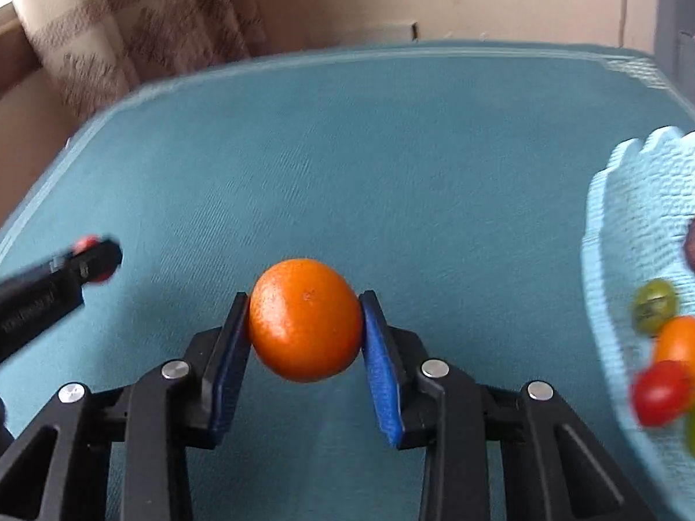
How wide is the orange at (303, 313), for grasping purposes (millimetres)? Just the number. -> 34
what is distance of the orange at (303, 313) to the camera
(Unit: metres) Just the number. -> 0.099
